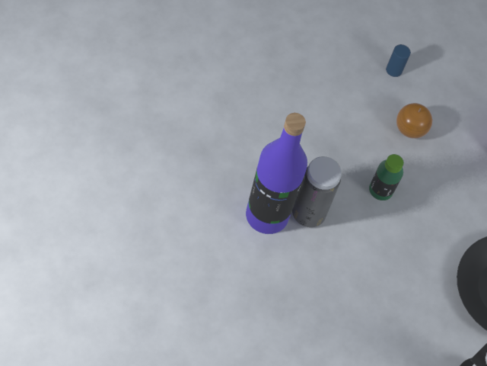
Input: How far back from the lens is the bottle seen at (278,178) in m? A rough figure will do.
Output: 1.5 m
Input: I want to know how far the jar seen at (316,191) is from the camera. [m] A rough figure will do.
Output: 1.6 m
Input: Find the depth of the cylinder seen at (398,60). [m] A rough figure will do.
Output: 1.8 m
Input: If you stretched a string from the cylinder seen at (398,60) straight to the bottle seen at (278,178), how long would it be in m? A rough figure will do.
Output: 0.5 m
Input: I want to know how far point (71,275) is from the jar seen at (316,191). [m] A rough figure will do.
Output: 0.4 m
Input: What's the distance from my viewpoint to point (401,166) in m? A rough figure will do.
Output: 1.7 m
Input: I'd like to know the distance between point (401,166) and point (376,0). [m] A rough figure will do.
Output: 0.5 m
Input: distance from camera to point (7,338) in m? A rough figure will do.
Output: 1.5 m
